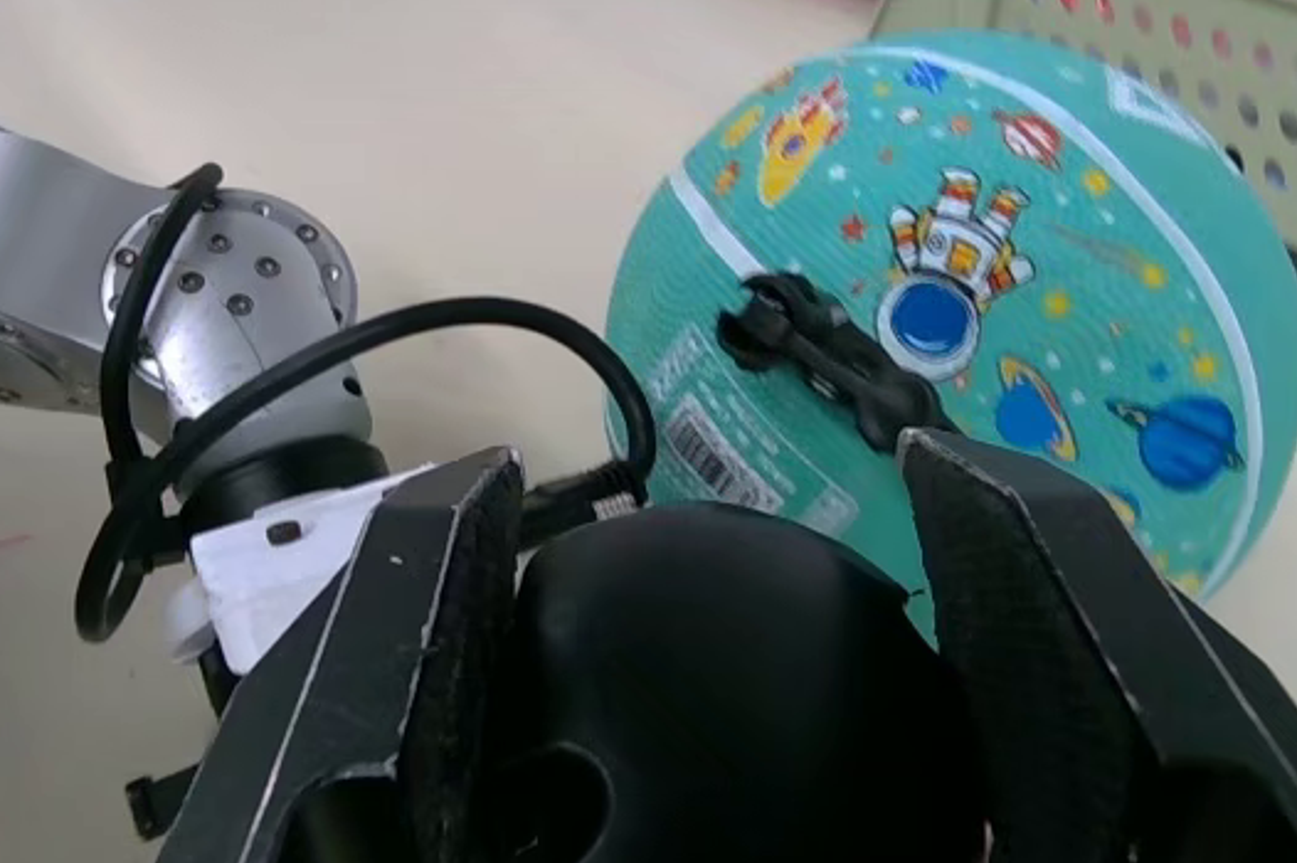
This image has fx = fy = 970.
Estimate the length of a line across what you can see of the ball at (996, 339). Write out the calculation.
True span ≈ 15.8 cm
Opposite edges: (665, 178), (1284, 479)
Span in pixels = √((1284 - 665)² + (479 - 178)²) = 688 px
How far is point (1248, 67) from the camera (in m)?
0.426
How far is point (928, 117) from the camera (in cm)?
20.5
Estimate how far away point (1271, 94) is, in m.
0.425
